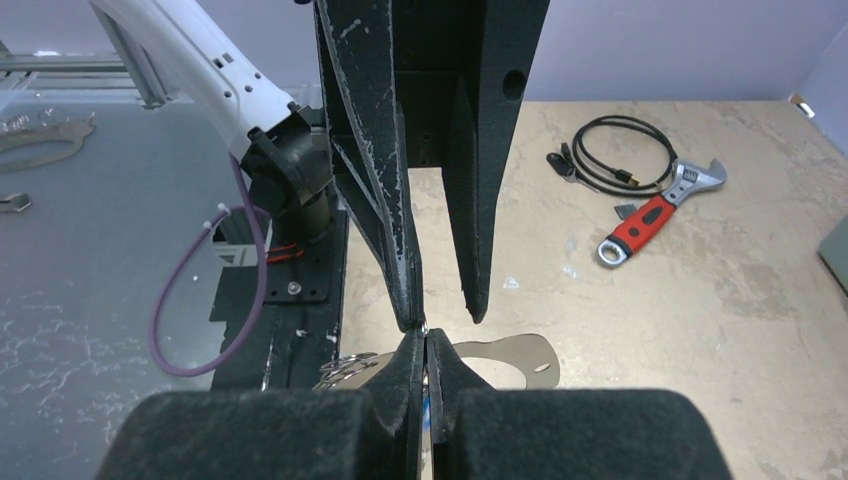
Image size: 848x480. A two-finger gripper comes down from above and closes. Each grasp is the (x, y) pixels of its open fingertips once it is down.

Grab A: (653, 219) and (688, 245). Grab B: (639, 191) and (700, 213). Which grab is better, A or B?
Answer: B

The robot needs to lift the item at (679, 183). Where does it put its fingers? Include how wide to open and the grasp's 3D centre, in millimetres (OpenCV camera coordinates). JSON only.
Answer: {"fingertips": [[648, 196], [681, 219]], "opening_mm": 49, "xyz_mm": [293, -48, 544]}

